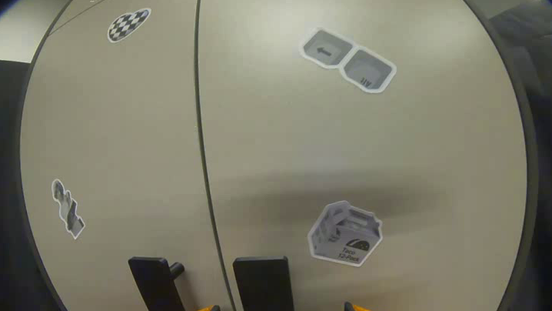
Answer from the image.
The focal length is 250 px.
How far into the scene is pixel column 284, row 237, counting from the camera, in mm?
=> 147
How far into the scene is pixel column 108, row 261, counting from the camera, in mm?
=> 159
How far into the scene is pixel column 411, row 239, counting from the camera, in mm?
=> 138
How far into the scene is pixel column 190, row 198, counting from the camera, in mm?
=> 154
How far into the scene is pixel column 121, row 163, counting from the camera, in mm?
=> 161
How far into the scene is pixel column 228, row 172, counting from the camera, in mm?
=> 152
